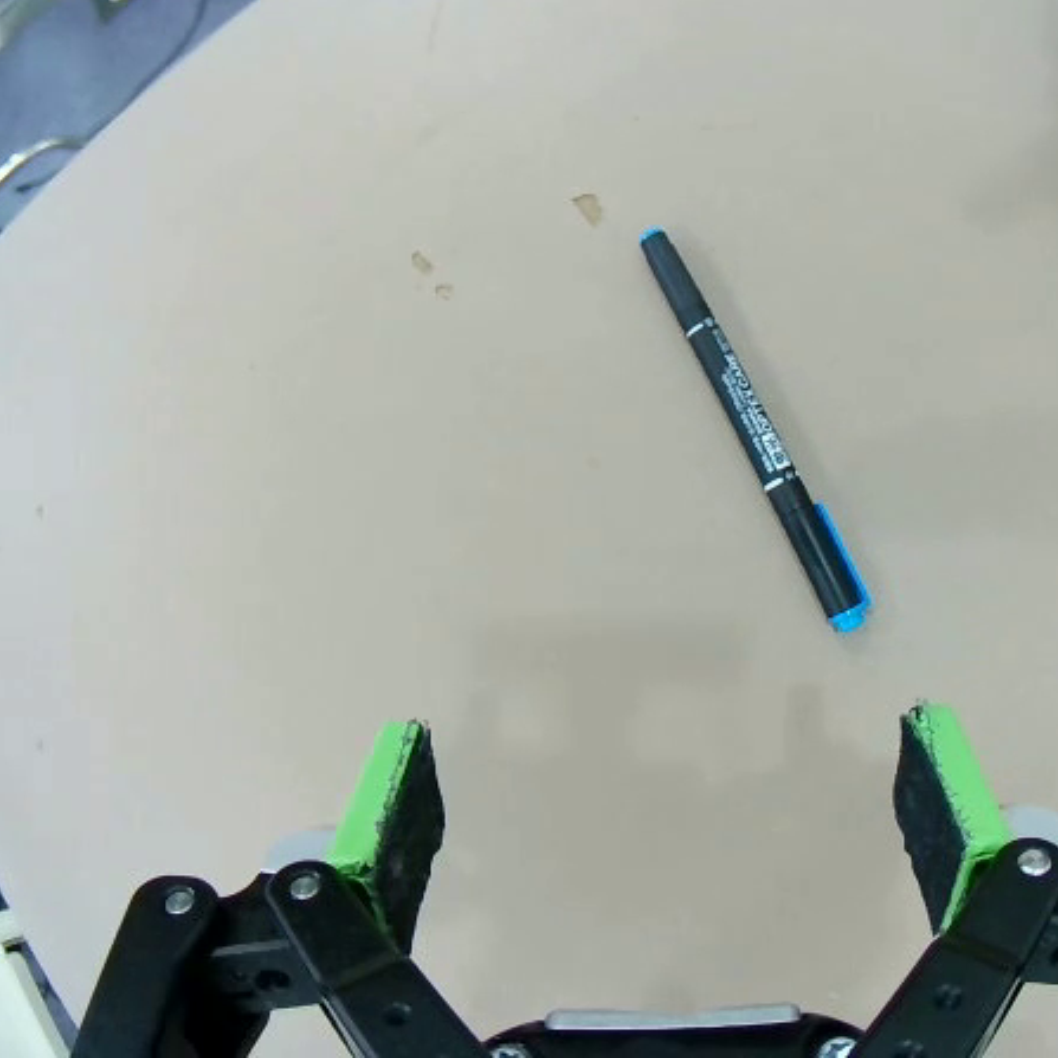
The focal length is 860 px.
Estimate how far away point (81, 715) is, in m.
0.28
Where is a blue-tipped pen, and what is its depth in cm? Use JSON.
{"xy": [751, 424], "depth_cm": 24.1}
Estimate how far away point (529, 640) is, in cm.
25.3
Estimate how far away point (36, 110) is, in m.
1.44
